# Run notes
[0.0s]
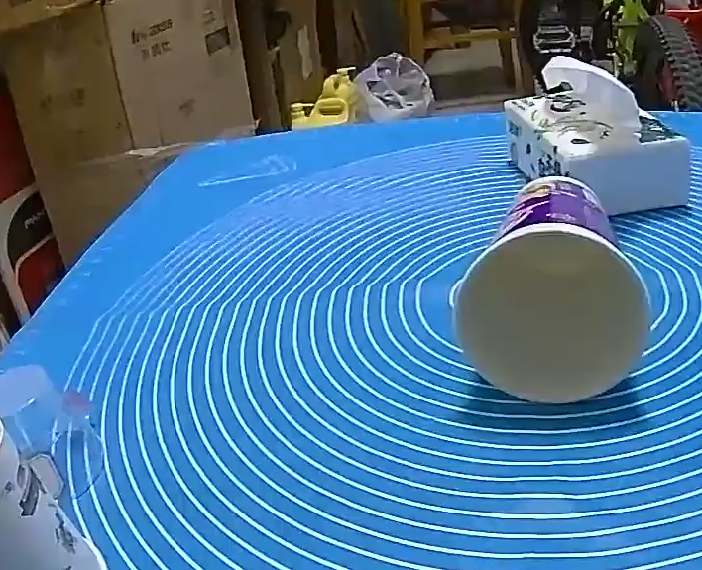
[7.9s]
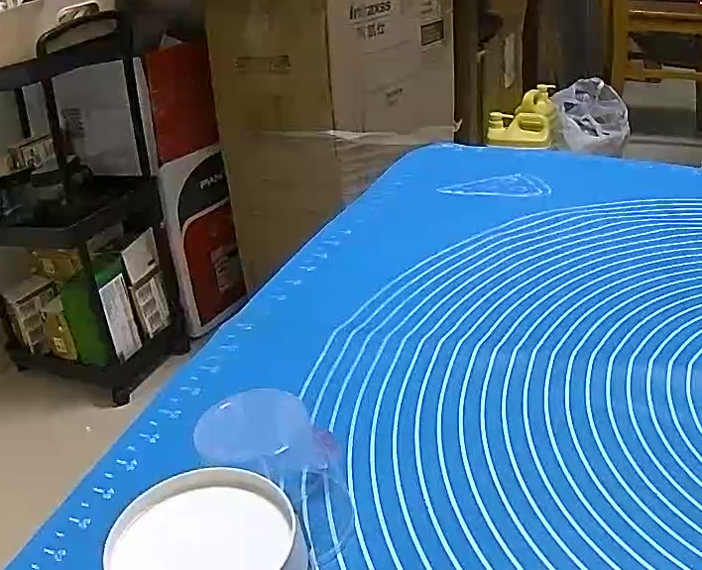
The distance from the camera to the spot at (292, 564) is 162 mm.
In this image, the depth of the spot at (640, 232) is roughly 478 mm.
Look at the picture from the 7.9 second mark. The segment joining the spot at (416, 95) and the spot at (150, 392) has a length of 655 mm.
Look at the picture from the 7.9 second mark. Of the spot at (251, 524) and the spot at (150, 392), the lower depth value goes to the spot at (251, 524).
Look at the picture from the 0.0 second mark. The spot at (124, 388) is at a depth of 383 mm.
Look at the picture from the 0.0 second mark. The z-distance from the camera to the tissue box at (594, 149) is 436 mm.
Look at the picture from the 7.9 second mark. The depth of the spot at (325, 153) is 1090 mm.
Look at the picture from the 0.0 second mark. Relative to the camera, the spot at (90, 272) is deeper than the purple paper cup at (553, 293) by 238 mm.
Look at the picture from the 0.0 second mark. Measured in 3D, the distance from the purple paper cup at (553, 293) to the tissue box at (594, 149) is 187 mm.
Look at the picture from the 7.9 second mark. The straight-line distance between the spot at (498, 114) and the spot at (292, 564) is 1532 mm.
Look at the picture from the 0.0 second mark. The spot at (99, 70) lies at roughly 1053 mm from the camera.
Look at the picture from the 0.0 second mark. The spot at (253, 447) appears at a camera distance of 319 mm.
